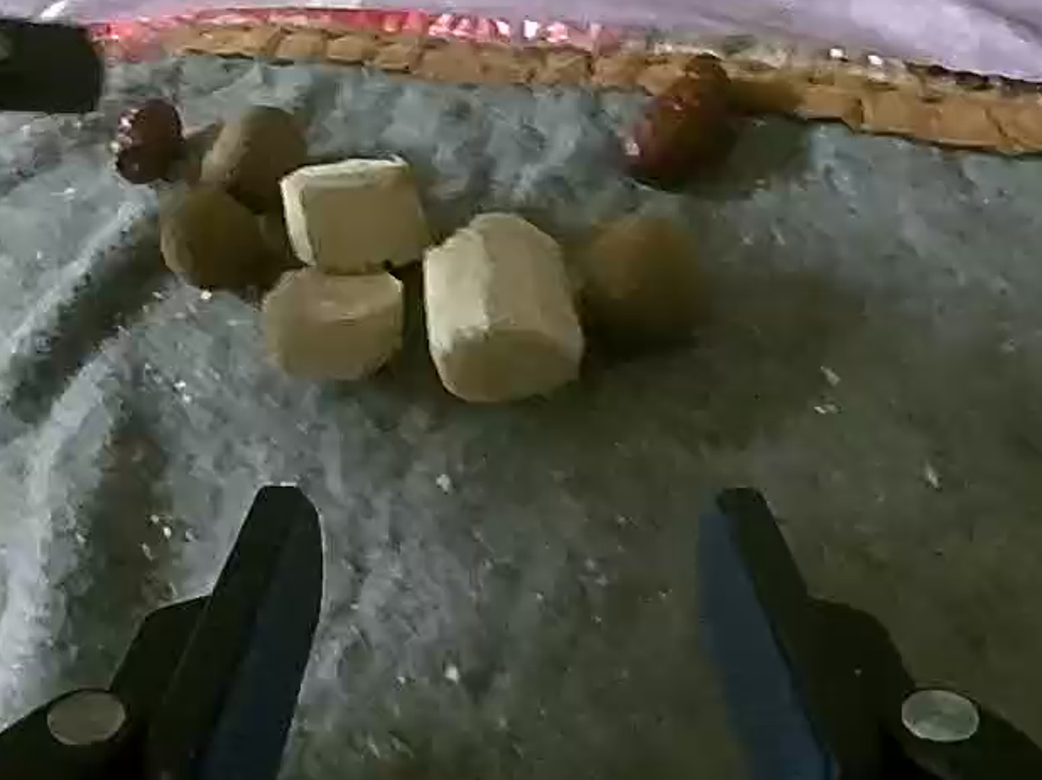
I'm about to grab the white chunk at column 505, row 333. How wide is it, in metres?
My estimate is 0.026 metres.
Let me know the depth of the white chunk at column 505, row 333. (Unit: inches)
Approximately 7.0 inches.
